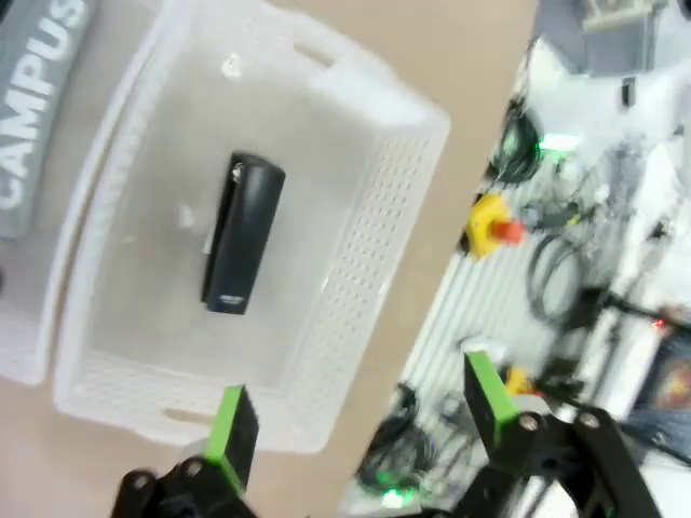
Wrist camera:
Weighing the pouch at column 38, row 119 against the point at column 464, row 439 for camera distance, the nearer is the pouch at column 38, row 119.
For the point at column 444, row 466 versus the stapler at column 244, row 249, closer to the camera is the stapler at column 244, row 249.
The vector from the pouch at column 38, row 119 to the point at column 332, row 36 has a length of 8.2 inches.
